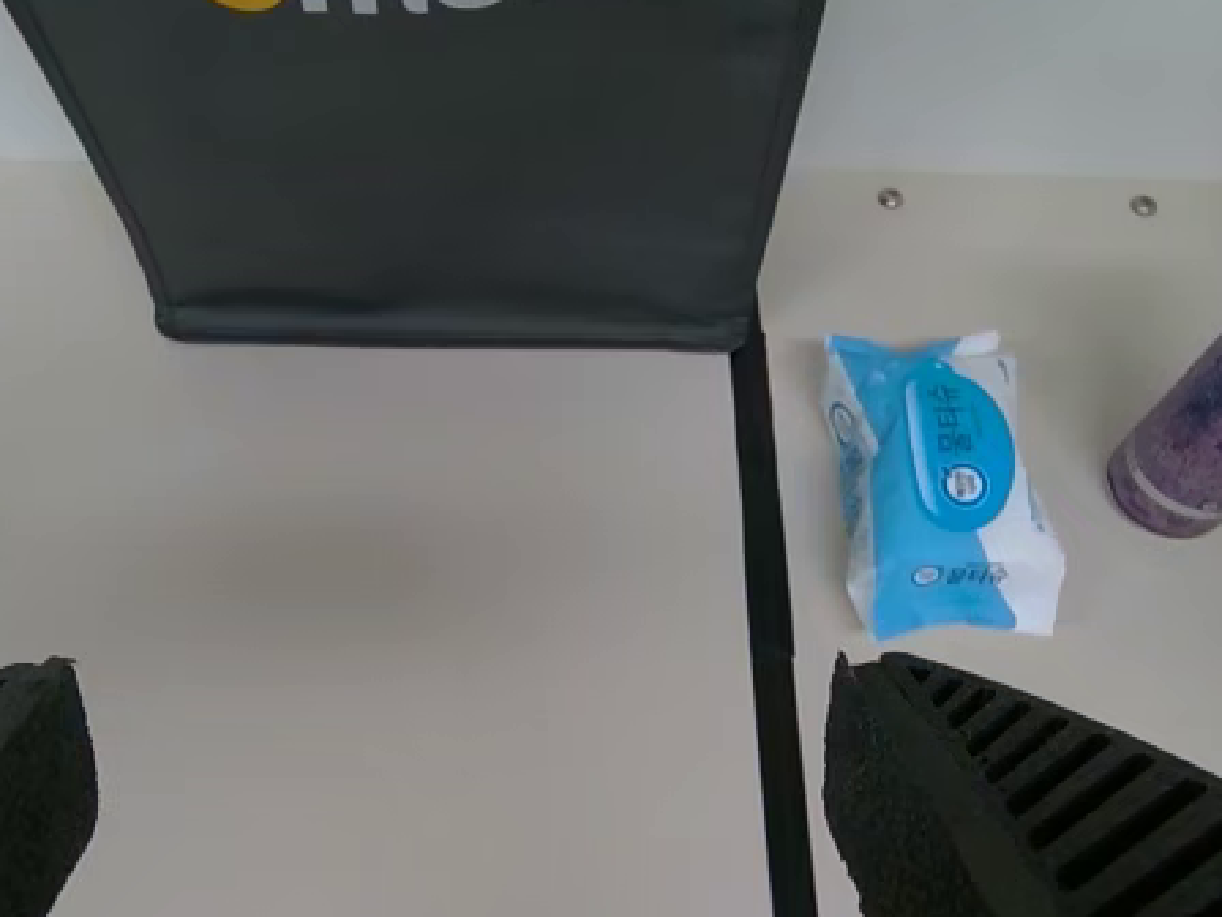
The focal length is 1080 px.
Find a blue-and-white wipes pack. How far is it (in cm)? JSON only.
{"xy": [956, 544], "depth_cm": 44.2}
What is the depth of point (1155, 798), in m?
0.083
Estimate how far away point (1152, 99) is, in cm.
55.0
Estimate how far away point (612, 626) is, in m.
0.474
